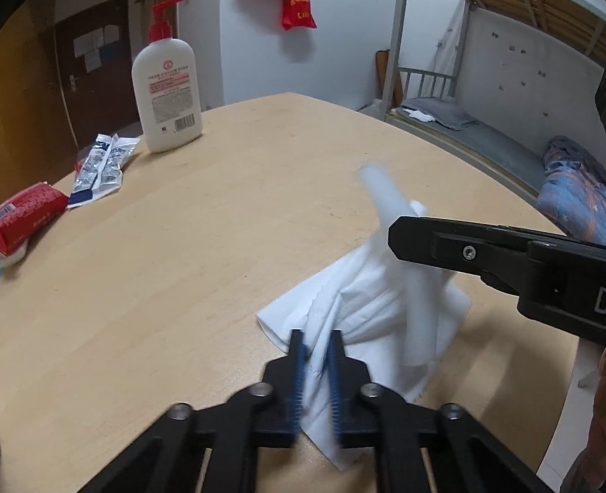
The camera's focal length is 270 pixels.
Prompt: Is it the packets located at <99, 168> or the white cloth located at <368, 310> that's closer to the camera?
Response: white cloth

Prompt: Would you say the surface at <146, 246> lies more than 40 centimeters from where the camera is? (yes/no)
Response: No

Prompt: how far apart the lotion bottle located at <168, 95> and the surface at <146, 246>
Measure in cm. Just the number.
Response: 19.7

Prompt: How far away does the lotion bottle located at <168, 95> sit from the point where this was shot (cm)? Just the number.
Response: 24.7

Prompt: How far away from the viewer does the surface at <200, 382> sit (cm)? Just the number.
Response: 11.0

